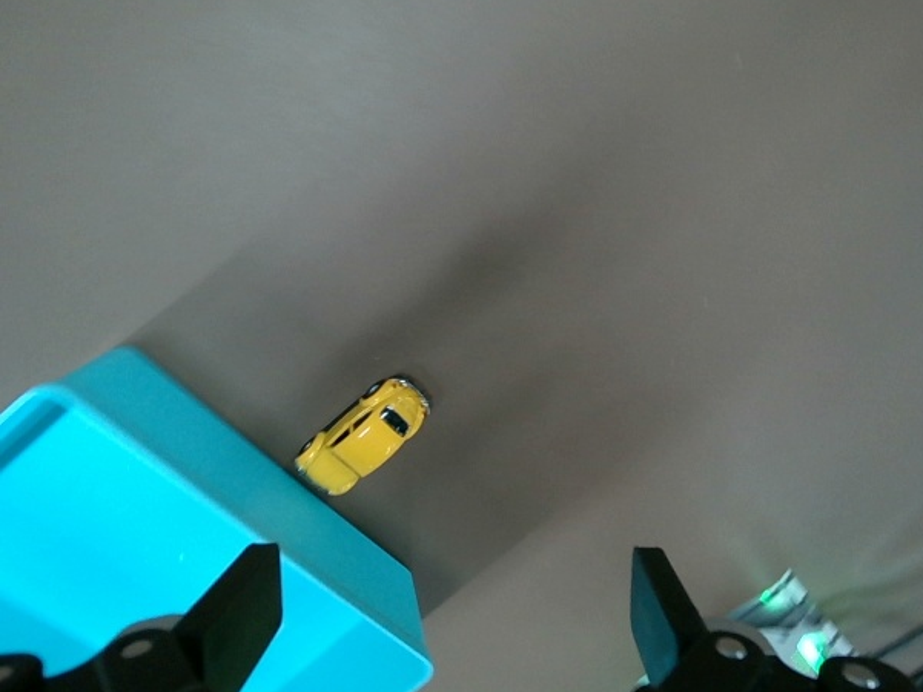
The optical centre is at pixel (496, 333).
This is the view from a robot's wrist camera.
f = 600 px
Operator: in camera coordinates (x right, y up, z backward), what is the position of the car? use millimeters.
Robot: (-97, -75, -433)
